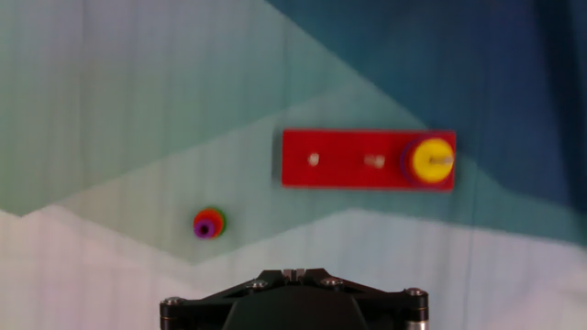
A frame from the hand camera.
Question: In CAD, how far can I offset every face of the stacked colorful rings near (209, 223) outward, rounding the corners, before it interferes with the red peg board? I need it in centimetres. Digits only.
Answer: 7.0

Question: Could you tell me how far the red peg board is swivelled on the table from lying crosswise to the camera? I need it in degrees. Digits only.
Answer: 1

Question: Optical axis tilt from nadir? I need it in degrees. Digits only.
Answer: 1

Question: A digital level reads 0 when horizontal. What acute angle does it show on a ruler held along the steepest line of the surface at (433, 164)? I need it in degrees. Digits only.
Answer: 2

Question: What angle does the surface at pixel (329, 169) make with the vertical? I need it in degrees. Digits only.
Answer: 88

